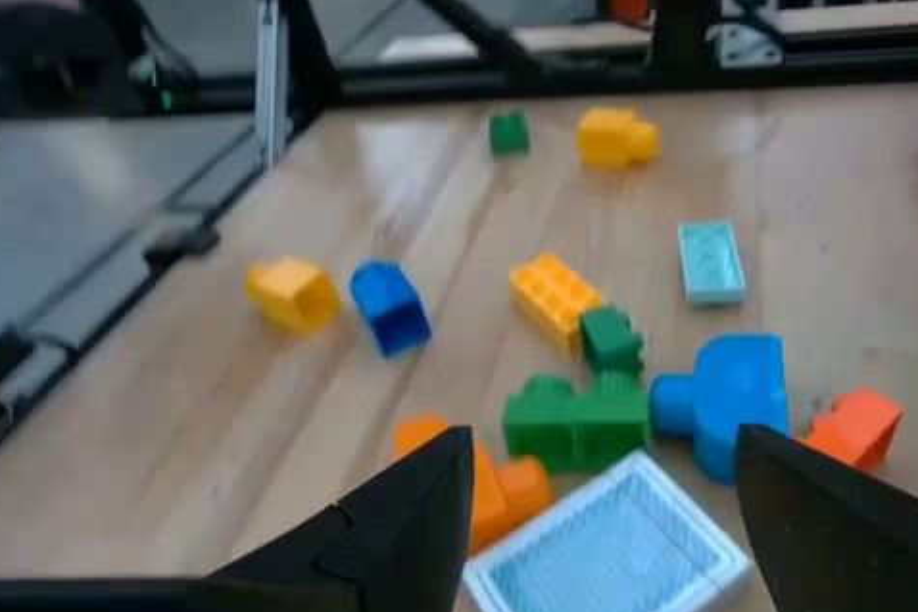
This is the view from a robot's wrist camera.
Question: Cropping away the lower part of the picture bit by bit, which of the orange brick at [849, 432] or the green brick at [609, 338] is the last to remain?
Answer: the green brick

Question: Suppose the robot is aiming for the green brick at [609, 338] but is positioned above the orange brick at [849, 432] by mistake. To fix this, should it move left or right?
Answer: left

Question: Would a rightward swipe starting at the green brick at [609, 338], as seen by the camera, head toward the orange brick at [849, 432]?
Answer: yes

